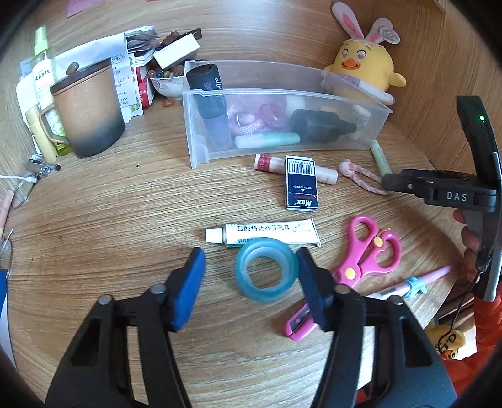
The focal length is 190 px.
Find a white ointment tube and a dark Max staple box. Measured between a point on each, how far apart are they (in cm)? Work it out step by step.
White ointment tube: pixel (264, 234), depth ≈ 12.9 cm
Dark Max staple box: pixel (302, 182), depth ≈ 16.2 cm
Gap in the image plane ≈ 5.3 cm
Depth gap = 16.2 − 12.9 = 3.3 cm
Straight-line distance = √(gap in the image plane² + depth gap²) = √(5.3² + 3.3²) = 6.2 cm
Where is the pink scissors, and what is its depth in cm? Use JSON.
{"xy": [300, 323], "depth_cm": 9.8}
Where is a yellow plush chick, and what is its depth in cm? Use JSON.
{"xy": [364, 66], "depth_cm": 26.4}
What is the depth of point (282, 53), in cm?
33.2
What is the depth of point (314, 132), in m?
0.197
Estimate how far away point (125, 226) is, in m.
0.134
